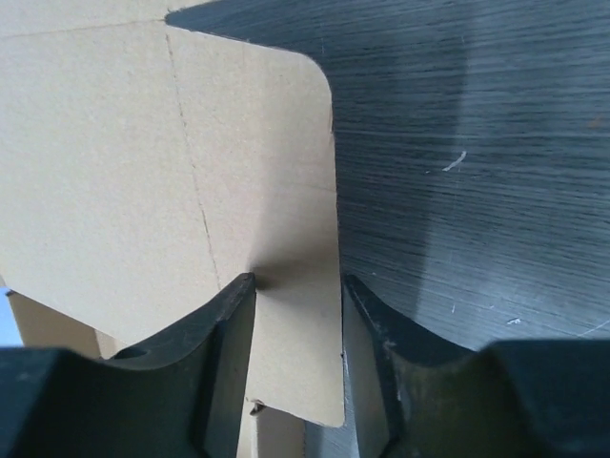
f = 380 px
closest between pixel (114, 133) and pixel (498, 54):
Pixel (498, 54)
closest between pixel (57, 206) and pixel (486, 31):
Pixel (486, 31)
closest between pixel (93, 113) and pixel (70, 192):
Pixel (93, 113)
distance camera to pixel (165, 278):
0.185 m
